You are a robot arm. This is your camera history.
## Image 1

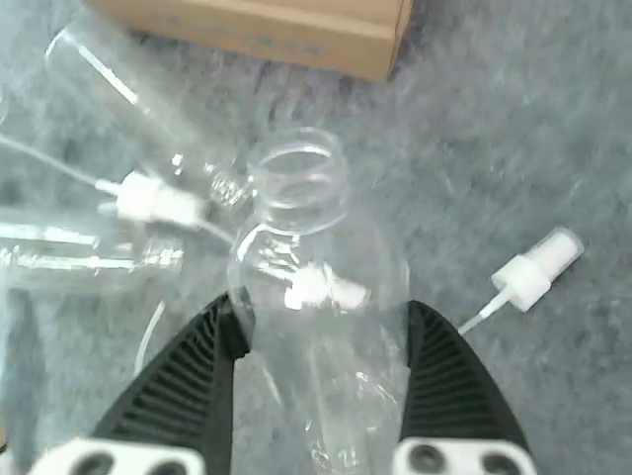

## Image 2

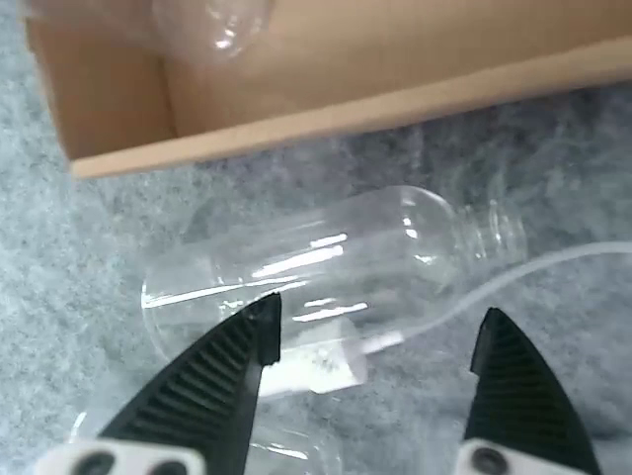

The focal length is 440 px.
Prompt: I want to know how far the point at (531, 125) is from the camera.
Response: 0.138 m

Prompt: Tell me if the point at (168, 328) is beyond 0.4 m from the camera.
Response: no

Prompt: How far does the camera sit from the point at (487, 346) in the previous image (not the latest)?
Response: 0.236 m

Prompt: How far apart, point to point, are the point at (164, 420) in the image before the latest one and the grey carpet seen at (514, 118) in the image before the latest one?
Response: 0.227 m

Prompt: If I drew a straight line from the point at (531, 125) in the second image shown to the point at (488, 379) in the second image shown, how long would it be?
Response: 0.079 m

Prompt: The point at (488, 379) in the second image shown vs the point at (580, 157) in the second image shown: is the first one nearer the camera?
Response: yes

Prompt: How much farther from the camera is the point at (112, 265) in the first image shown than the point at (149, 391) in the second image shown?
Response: 0.162 m

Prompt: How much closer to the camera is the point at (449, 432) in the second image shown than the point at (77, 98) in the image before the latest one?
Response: 0.096 m

